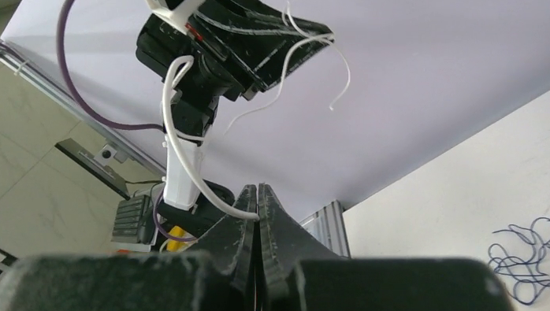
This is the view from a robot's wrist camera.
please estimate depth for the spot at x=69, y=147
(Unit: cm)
78.7 cm
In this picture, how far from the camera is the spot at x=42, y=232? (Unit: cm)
243.3 cm
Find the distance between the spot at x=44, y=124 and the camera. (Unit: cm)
286.6 cm
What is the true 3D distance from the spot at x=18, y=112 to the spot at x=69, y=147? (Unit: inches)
102.8 in
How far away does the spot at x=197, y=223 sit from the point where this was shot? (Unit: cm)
61.2 cm
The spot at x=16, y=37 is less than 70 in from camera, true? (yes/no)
Yes
